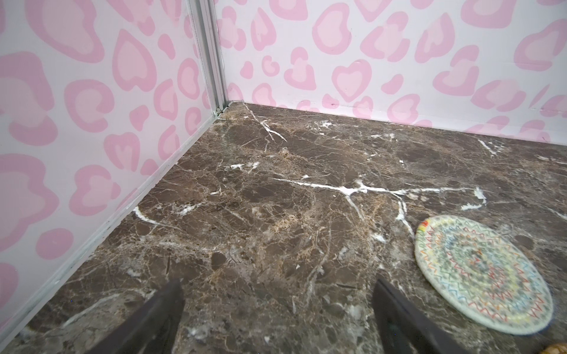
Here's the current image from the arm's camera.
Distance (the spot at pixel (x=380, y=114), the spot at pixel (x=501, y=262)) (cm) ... 30
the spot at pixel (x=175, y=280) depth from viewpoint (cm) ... 19
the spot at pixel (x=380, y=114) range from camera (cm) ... 42
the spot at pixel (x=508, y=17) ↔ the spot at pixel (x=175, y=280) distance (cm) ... 55
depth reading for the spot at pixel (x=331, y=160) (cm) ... 31
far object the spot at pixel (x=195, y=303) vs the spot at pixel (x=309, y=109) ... spot at pixel (x=309, y=109)
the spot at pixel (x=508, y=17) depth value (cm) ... 29
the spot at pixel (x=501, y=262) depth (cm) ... 19
